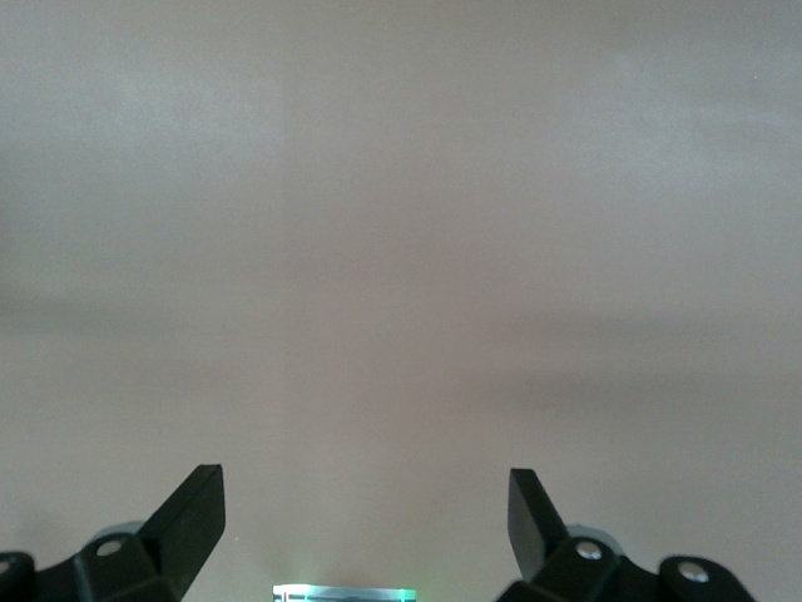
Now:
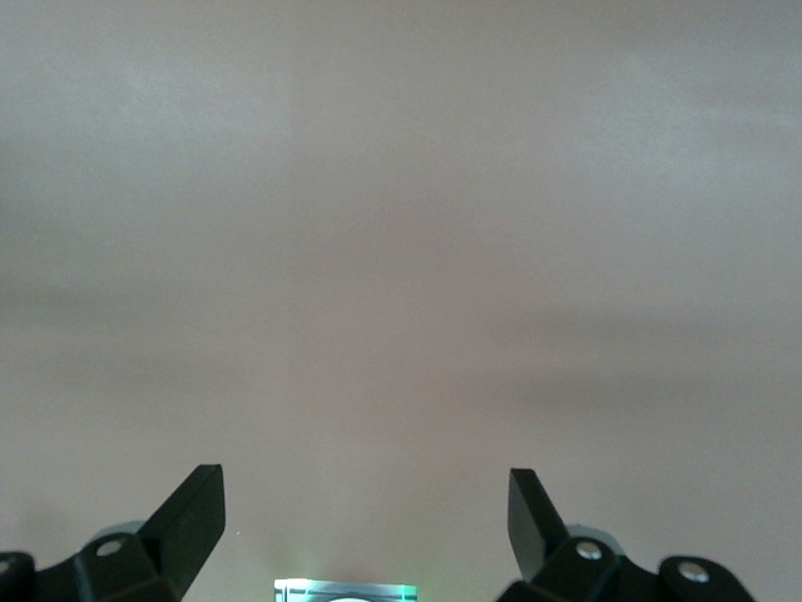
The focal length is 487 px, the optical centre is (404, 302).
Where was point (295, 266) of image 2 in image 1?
[289, 271]
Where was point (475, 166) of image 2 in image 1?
[467, 168]
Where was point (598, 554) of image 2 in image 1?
on the gripper
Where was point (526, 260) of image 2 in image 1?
[520, 261]
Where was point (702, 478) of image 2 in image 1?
[700, 477]
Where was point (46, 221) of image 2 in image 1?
[41, 229]
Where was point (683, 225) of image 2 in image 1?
[676, 224]
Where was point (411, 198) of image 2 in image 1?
[404, 202]
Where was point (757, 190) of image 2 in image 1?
[749, 188]
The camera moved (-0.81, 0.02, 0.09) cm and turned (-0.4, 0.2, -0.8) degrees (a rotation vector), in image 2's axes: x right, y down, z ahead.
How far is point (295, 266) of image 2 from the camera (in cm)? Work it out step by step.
Match in image 1: (289, 271)
Lens distortion: small
Corrected for the turn = (289, 271) rotated by (0.4, -0.2, 0.8) degrees = (288, 266)
Disparity in x = 288 − 295 = -7 px, too small to triangulate
Estimated depth ≈ 56.3 cm
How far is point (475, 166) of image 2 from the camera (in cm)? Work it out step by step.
Match in image 1: (467, 168)
Lens distortion: small
Corrected for the turn = (467, 168) rotated by (0.4, -0.2, 0.8) degrees = (467, 165)
Disparity in x = 467 − 475 = -8 px, too small to triangulate
Estimated depth ≈ 53.8 cm
